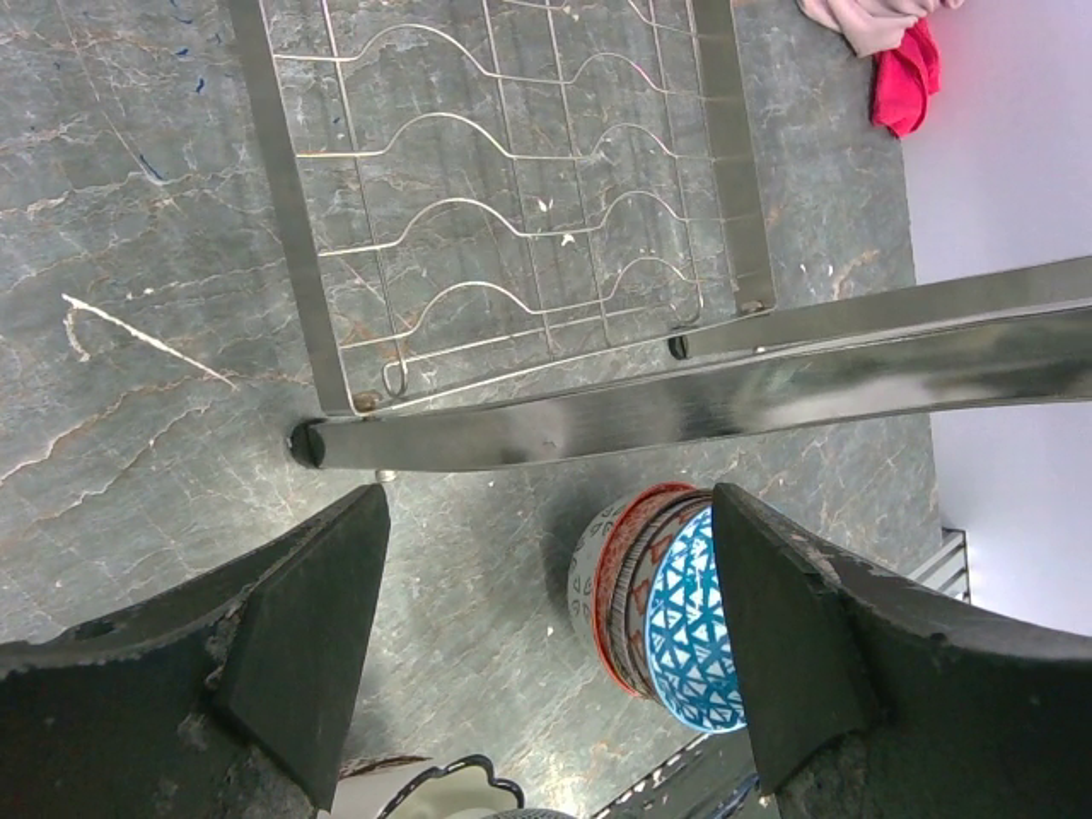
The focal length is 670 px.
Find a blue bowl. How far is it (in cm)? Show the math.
Pixel: (688, 647)
Edges: (672, 542), (702, 731)
Span in pixels = √((702 - 672)² + (731 - 542)²) = 191 px
Actual span ≈ 9.2 cm
Depth = focal length · actual span / span in pixels = 670 · 9.2 / 191 = 32.3 cm
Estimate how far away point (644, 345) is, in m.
0.44
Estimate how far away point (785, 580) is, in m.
0.10
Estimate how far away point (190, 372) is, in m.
0.27
